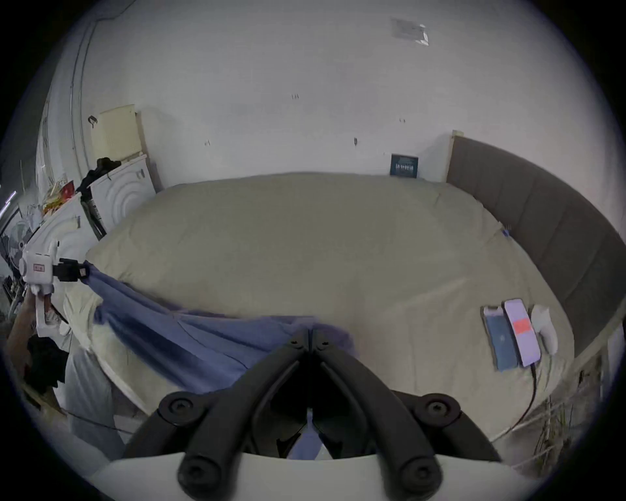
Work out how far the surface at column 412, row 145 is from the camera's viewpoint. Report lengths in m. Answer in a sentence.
It's 0.898 m away.

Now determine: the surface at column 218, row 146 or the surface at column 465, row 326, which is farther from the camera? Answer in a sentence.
The surface at column 218, row 146 sits farther back.

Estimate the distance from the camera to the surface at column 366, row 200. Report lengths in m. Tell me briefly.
0.645 m, roughly.

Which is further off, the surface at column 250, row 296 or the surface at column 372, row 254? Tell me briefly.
Looks like the surface at column 372, row 254.

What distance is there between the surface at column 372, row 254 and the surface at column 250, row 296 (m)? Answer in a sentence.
I'd say 0.279 m.

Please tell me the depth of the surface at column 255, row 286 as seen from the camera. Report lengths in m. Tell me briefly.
Approximately 0.360 m.

